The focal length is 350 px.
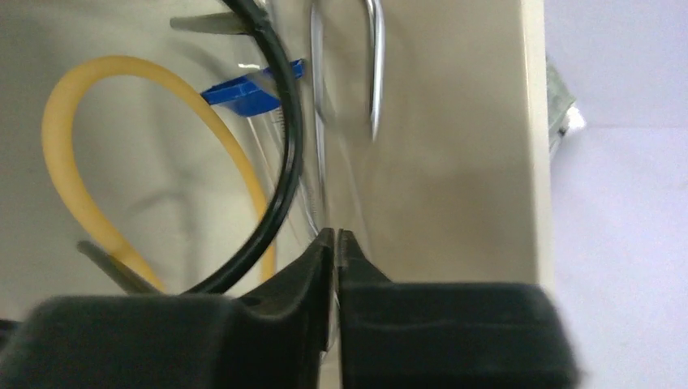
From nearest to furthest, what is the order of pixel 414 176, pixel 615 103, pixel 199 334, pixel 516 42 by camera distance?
pixel 199 334 < pixel 516 42 < pixel 414 176 < pixel 615 103

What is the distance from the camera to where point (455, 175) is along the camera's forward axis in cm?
14.0

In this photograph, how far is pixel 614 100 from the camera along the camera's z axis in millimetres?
361

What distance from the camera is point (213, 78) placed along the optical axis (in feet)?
0.62

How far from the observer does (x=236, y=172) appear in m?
0.20

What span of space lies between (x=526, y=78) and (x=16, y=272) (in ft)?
0.74

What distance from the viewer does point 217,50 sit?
7.36 inches

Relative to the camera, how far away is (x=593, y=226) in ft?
1.20

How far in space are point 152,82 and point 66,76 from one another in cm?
3.4

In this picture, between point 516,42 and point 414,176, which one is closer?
point 516,42

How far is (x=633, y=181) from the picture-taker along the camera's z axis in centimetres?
35.8

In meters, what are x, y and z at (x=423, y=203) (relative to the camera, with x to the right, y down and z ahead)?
(0.032, 0.005, 0.156)

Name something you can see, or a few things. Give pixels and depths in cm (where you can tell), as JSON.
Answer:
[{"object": "beige bin", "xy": [454, 162], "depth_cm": 13.9}, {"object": "black tripod ring", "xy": [286, 162]}]

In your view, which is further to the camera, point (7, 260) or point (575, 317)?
point (575, 317)

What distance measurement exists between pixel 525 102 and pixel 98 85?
183 mm

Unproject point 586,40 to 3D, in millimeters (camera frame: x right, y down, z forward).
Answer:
(210, -136, 309)

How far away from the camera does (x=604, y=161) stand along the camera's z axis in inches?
15.30

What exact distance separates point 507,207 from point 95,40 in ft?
0.64
